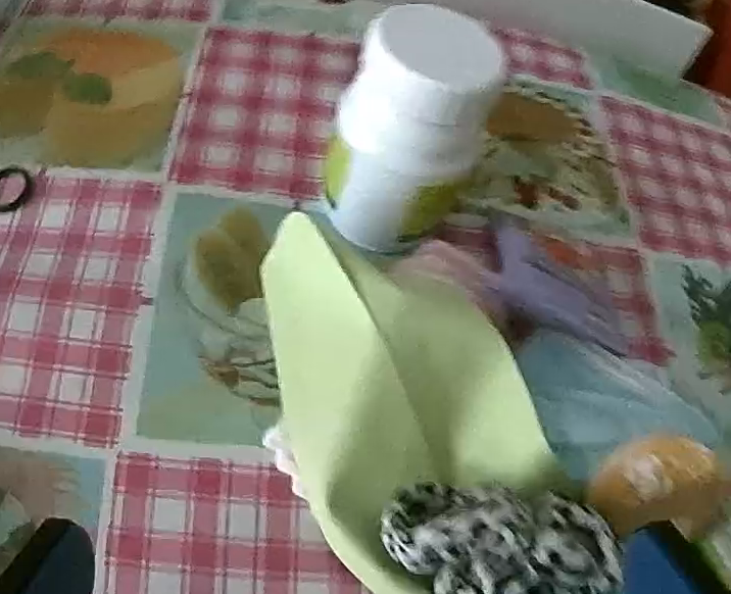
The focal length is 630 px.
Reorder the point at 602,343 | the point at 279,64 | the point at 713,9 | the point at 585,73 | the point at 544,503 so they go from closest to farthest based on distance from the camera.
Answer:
the point at 544,503, the point at 602,343, the point at 279,64, the point at 585,73, the point at 713,9

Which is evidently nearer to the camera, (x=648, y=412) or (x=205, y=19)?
(x=648, y=412)

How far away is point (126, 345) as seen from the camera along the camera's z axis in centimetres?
23.0

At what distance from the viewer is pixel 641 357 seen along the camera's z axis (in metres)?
0.278

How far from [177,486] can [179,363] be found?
48mm

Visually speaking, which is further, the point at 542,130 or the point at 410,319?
the point at 542,130

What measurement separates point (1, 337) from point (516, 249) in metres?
0.206

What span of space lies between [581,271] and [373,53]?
123mm

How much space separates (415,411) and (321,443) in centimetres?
3.2

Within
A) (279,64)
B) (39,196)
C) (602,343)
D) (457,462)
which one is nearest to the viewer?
(457,462)

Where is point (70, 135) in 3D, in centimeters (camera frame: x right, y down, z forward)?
(-14.3, -8.1, 27.6)

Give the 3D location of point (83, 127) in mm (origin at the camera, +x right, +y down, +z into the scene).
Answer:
(-138, -86, 279)

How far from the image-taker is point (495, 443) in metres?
0.199

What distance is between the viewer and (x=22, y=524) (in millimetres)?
186

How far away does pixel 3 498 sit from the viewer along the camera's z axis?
0.188m

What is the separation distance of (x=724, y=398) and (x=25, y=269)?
1.087 feet

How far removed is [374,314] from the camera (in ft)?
0.664

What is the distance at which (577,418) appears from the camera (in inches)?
8.14

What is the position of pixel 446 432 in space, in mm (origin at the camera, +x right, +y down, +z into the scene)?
(27, 44, 202)

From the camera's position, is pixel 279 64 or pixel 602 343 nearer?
pixel 602 343

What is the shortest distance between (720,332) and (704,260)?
0.046 m

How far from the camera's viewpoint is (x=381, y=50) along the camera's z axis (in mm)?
200

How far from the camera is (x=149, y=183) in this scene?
27.1cm
